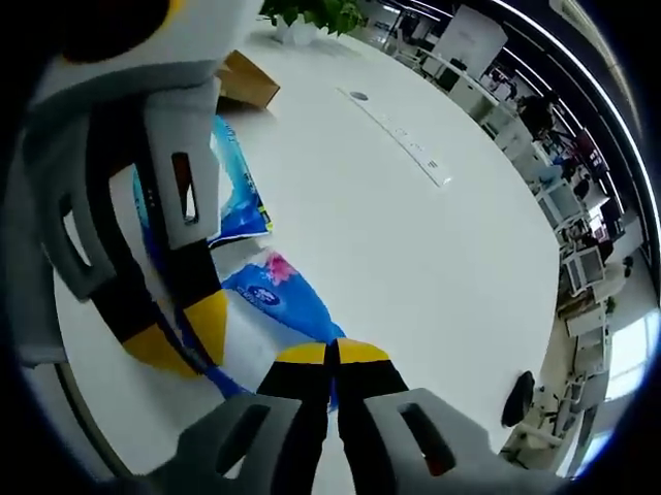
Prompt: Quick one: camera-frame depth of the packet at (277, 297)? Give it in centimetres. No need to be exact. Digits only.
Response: 13

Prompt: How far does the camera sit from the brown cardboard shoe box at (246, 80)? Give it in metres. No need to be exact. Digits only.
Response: 0.20

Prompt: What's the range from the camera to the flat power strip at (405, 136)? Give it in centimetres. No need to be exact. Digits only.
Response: 35

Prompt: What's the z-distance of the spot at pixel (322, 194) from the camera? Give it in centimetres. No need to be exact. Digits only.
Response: 24

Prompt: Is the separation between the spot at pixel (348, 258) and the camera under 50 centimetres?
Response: Yes.

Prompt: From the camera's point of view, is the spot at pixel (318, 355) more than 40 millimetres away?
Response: Yes.

